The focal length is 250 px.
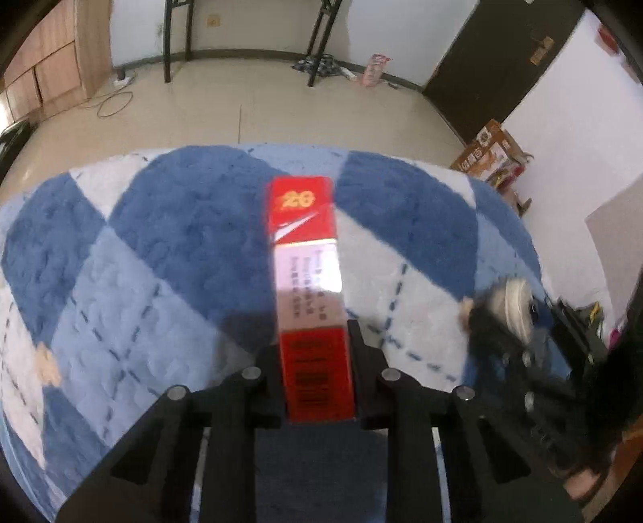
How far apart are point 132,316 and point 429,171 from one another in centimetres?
24.2

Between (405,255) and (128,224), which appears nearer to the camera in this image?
(128,224)

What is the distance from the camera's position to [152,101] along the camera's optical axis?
0.800 metres

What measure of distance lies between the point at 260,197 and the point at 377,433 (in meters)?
0.152

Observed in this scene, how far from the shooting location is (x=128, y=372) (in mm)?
88

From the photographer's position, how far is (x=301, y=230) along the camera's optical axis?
0.084 m

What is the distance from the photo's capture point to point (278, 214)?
0.085 m

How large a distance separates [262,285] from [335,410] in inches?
2.89

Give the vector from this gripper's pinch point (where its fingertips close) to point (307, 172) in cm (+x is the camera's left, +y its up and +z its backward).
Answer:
(0.7, 9.6, -2.4)

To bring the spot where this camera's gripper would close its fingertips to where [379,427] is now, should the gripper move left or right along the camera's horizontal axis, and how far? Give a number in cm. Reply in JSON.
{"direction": "right", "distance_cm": 2.0}

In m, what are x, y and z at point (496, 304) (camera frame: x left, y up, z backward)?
(-0.124, -0.027, -0.137)

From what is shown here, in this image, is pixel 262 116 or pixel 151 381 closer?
pixel 151 381

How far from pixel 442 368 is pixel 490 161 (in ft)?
3.547

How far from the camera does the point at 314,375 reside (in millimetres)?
76

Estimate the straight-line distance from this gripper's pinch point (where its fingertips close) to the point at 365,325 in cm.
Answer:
2.6

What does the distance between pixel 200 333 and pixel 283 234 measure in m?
0.068

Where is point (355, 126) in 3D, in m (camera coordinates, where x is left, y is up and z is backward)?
(-0.185, 0.681, -1.063)

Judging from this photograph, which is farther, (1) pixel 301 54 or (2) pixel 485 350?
(1) pixel 301 54

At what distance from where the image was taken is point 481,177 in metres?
0.866

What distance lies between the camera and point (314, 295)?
80 millimetres

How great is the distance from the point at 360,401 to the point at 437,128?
1.859 m

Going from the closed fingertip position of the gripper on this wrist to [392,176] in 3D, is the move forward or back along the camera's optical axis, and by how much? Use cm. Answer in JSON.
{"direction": "forward", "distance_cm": 4.4}

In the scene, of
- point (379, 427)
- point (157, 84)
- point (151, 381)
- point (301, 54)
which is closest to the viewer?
point (379, 427)

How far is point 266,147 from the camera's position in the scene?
158mm

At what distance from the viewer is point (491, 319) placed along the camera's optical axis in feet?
0.451

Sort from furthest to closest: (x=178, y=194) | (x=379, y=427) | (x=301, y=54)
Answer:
(x=301, y=54)
(x=178, y=194)
(x=379, y=427)

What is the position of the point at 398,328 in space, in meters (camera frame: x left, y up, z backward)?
(-0.047, -0.037, -0.136)
